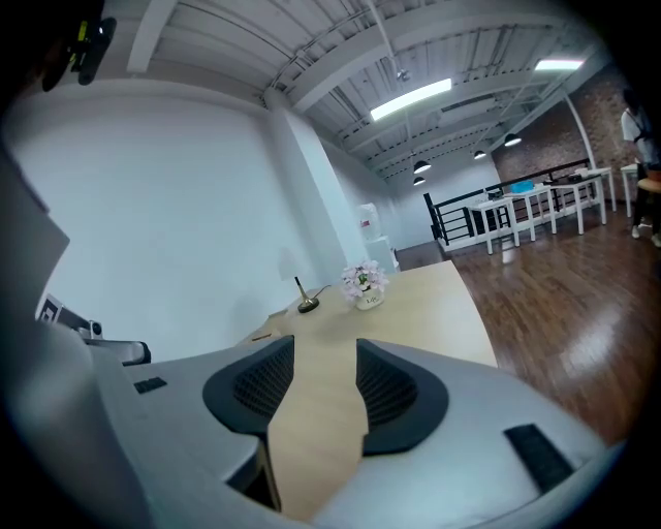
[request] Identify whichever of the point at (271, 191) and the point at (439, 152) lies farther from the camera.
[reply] the point at (439, 152)
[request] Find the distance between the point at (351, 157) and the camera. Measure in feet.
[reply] about 10.7 ft
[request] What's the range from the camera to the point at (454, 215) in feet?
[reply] about 11.2 ft
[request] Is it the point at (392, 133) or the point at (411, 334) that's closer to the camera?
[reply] the point at (411, 334)
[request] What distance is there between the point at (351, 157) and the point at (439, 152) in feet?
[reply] about 11.0 ft
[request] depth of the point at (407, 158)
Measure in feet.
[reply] about 14.1 ft
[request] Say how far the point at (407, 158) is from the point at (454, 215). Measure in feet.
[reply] about 8.2 ft
